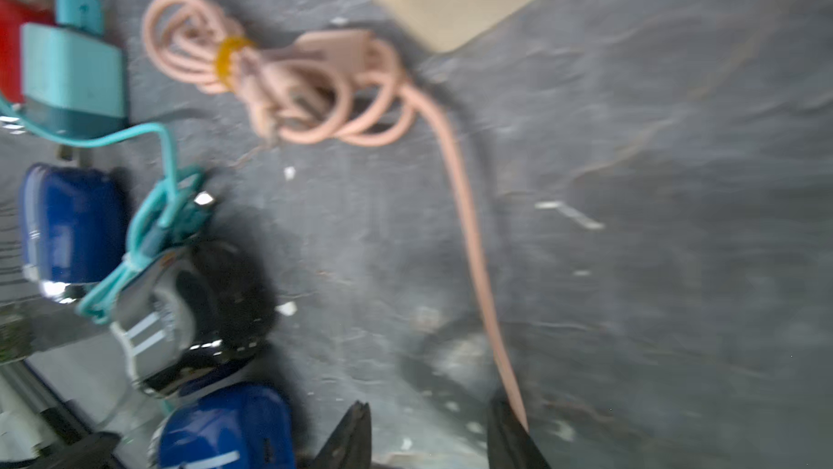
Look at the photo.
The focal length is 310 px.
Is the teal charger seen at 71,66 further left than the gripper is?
yes

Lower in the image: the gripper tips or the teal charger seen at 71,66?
The gripper tips are lower in the image.

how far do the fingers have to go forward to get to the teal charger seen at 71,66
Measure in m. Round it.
Close to 0.10 m.

